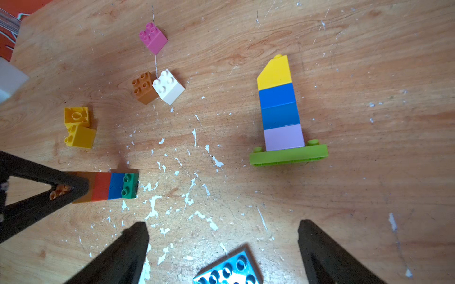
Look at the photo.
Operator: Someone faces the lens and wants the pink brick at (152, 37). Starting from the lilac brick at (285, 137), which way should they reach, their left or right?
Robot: right
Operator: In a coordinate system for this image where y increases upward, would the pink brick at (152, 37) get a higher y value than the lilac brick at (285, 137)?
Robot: yes
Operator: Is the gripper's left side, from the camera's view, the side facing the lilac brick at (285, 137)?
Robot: no
